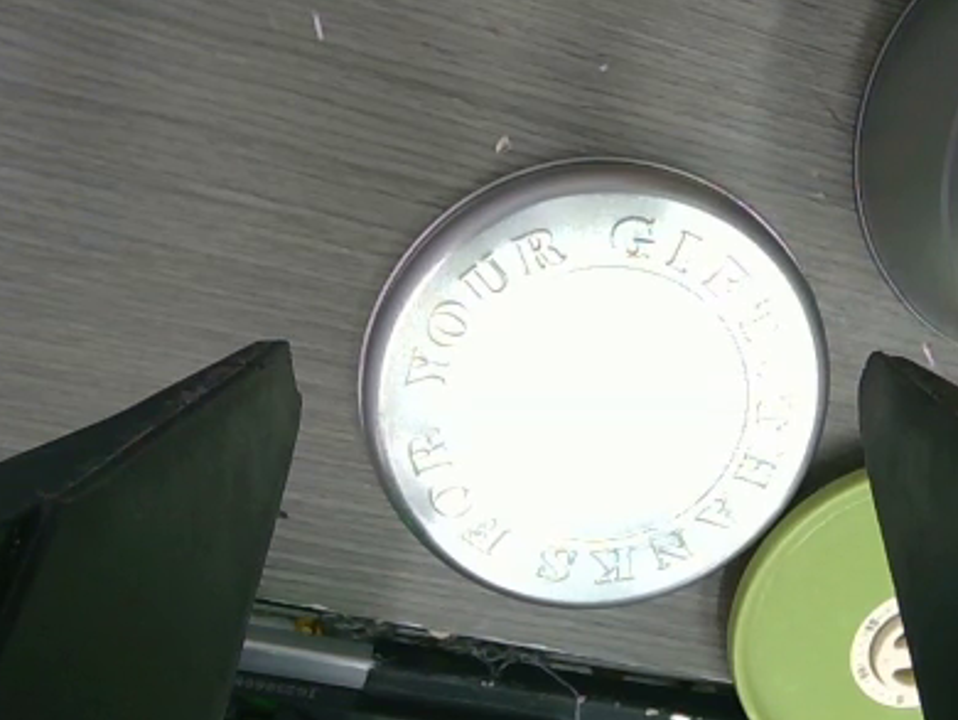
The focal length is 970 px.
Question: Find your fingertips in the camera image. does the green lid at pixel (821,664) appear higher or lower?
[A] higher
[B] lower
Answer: B

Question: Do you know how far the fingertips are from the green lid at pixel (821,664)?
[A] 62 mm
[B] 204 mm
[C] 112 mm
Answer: B

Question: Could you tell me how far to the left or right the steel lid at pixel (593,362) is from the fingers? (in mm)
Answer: right by 3 mm

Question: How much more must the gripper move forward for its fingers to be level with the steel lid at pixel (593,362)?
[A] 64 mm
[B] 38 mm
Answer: A

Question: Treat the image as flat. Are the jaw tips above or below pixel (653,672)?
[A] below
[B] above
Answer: B

